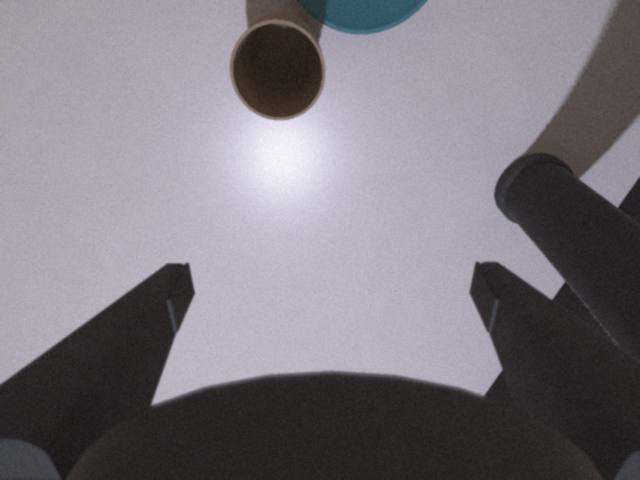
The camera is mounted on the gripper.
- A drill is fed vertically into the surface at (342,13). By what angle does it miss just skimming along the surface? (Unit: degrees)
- 59 degrees
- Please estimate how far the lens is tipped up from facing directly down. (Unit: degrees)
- 32 degrees
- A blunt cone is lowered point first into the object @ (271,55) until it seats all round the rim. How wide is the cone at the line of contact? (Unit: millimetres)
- 69 millimetres
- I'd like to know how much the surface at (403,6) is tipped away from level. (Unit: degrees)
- 32 degrees
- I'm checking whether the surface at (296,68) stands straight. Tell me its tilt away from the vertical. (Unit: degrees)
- 90 degrees
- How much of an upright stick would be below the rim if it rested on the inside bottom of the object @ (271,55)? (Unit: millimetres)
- 119 millimetres
